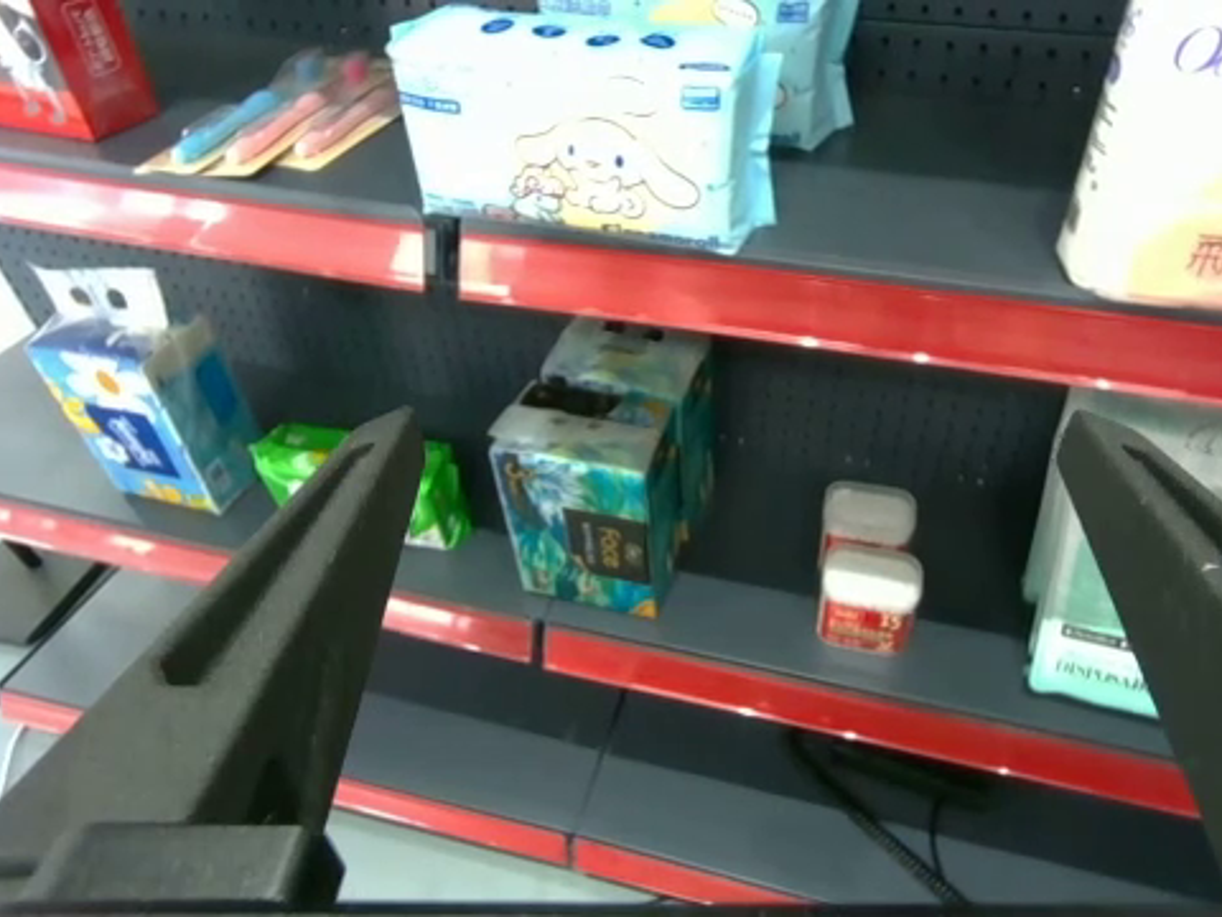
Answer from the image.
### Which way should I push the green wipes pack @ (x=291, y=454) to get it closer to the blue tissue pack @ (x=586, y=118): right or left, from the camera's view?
Right

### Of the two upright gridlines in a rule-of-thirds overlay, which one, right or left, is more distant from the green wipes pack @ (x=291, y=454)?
Right

